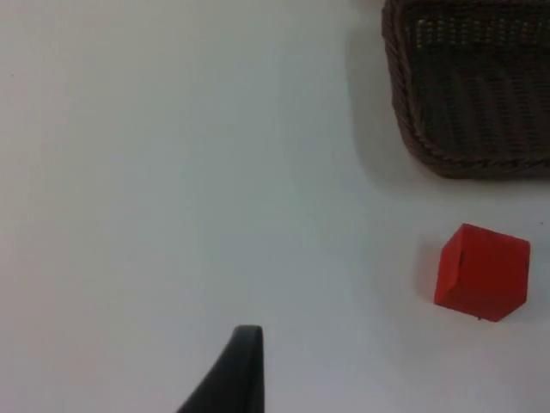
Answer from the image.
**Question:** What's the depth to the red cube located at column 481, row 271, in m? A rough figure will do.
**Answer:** 0.37 meters

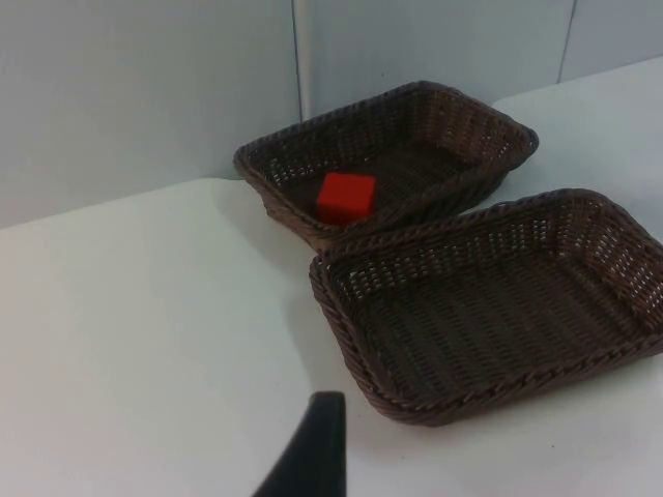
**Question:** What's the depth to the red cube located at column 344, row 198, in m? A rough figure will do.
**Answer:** 0.60 meters

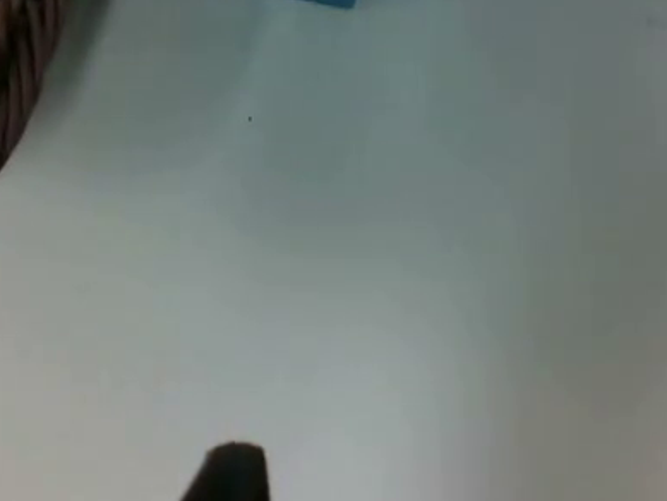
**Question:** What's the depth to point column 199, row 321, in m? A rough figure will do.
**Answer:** 0.33 meters

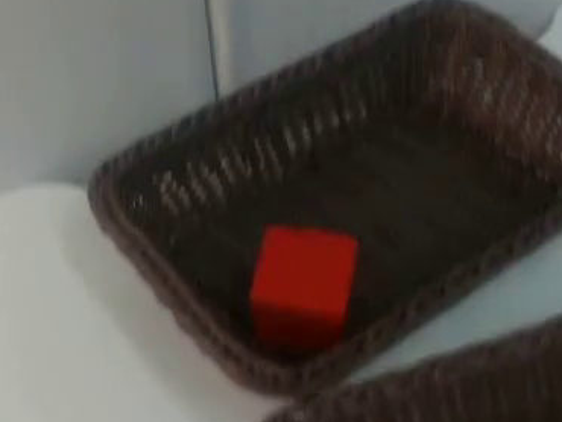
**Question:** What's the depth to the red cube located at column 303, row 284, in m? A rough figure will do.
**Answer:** 0.48 meters

